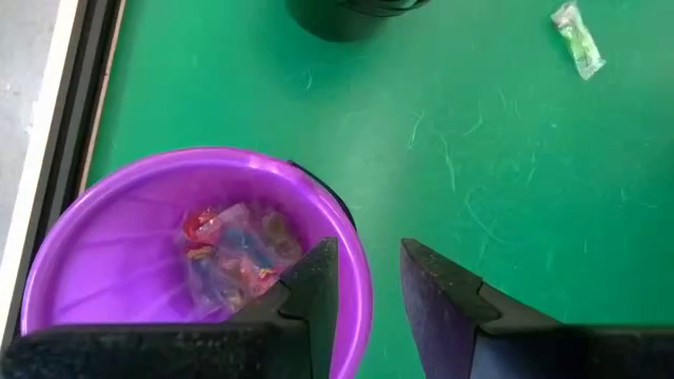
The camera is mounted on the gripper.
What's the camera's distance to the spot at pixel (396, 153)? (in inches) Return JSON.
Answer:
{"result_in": 13}
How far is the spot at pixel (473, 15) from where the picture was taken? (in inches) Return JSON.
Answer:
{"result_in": 13}
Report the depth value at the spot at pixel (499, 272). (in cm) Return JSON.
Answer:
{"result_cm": 35}
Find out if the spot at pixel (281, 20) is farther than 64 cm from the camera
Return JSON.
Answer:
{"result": false}
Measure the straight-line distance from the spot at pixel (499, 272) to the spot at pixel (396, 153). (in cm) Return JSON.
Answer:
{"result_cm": 17}
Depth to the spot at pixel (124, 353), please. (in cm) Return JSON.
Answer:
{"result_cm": 4}
